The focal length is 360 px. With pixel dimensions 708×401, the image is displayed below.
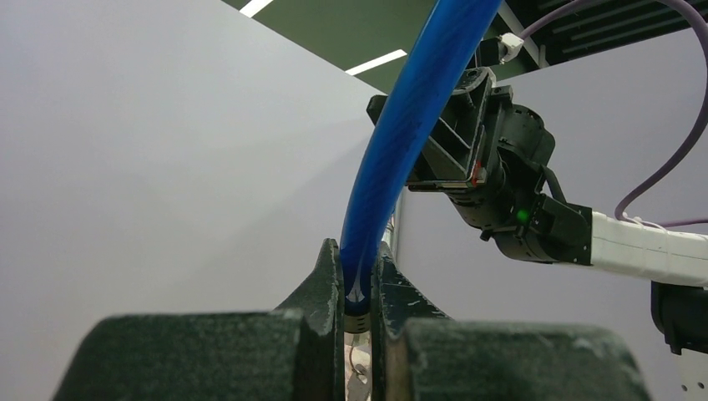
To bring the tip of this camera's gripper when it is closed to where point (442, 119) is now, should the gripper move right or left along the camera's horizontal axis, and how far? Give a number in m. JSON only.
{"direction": "right", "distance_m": 0.062}

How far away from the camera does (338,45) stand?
1888 mm

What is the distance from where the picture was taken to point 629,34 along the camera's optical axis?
2.272m

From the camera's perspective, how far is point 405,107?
83mm

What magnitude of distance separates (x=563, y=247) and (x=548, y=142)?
0.347 ft

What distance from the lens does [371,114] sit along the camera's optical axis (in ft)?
0.737

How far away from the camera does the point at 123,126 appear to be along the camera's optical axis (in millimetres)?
654

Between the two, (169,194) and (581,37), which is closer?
(169,194)

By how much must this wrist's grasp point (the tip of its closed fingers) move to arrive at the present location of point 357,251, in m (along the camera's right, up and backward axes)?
(-0.001, 0.004, 0.042)

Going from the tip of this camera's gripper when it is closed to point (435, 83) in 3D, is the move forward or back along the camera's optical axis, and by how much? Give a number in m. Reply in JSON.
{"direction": "back", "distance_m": 0.069}

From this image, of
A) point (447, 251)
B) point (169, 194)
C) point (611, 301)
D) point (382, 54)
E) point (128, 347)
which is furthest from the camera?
point (382, 54)

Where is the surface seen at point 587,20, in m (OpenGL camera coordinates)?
(1.450, 1.148, -2.273)

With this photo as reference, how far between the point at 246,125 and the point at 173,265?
1.115ft

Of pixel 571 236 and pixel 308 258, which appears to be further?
pixel 308 258

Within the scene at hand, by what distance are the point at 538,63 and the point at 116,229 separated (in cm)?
277.0

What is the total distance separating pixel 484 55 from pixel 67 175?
0.665 meters

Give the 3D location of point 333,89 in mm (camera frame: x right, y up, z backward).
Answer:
(-74, 312, -1017)

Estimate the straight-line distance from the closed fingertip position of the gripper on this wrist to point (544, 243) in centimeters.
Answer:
26.3

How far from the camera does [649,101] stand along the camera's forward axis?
0.783 m

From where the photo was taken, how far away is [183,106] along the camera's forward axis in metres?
0.730

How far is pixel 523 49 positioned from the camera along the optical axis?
240.2 centimetres

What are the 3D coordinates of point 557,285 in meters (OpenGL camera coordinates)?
(0.462, -0.198, -0.838)

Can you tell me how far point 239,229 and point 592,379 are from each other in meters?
0.832

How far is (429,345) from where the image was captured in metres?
0.033

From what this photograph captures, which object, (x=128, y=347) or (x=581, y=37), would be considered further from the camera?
(x=581, y=37)

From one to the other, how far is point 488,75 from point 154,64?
0.663 metres

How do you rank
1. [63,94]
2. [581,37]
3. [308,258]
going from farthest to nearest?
[581,37] > [308,258] > [63,94]
